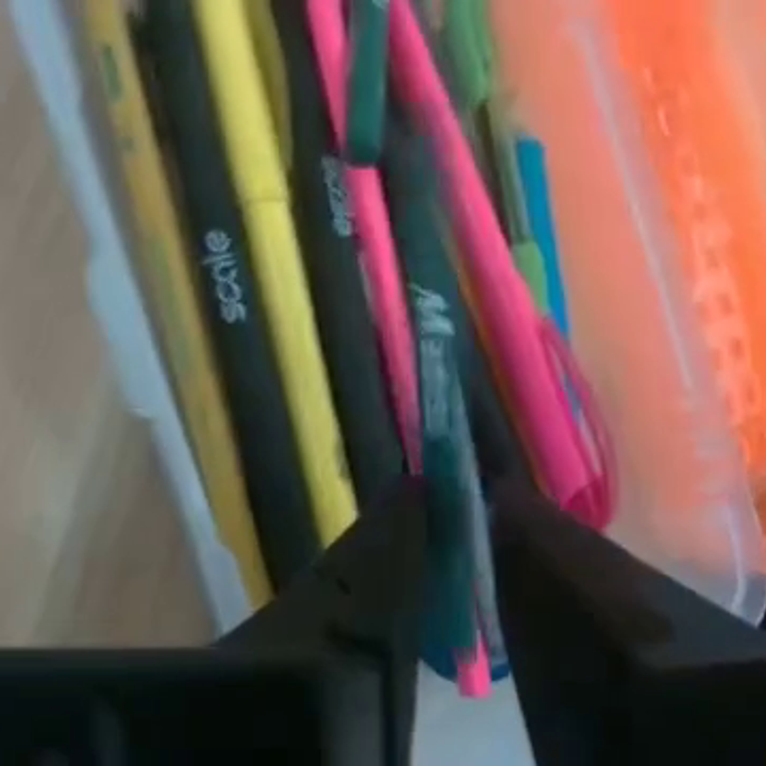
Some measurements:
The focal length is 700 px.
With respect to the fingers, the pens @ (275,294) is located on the left.
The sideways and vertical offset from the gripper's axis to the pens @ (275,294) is 33 mm to the left and 25 mm up.
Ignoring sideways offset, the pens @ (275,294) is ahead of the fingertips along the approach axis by 37 mm.
